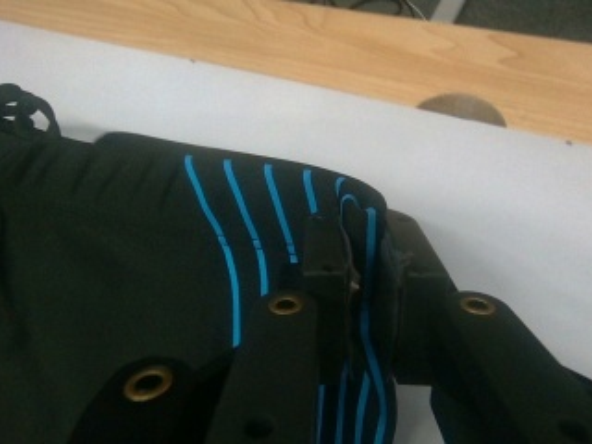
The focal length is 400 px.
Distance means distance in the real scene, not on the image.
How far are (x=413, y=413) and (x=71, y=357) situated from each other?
0.101 meters

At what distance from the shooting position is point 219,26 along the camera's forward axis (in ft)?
0.950

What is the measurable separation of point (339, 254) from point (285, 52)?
212mm

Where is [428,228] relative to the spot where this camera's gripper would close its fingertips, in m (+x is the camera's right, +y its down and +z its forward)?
(0.037, -0.004, 0.044)

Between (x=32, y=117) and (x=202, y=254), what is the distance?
5.74 inches

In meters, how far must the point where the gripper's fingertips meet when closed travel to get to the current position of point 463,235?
0.063

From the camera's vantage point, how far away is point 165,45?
28.9 centimetres

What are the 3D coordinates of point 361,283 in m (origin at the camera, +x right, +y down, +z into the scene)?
(0.016, 0.015, 0.098)

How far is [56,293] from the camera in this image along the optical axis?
5.79 inches

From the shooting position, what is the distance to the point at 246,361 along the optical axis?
0.060 meters

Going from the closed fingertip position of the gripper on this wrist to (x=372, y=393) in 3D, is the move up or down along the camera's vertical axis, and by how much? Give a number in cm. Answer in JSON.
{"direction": "down", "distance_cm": 3.2}

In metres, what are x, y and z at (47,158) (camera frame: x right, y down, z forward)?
(-0.109, -0.028, 0.182)

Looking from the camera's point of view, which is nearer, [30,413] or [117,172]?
[30,413]

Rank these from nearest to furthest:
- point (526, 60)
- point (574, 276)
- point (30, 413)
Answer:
point (30, 413), point (574, 276), point (526, 60)

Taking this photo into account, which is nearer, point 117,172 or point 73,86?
point 117,172

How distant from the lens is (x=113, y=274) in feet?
0.481

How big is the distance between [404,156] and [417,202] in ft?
0.083

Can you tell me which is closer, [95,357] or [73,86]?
[95,357]

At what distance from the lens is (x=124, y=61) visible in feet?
0.813

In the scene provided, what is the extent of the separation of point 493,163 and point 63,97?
23.4cm

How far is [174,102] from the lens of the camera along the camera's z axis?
0.721 ft

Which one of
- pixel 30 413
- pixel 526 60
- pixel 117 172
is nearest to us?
pixel 30 413

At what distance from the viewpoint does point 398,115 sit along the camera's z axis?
189mm

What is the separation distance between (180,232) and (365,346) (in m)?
0.084

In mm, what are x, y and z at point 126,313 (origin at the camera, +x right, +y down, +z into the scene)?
(-55, 30, 135)

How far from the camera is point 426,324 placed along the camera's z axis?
0.254 feet

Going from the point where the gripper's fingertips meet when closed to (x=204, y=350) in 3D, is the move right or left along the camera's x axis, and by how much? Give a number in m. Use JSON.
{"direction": "left", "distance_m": 0.041}
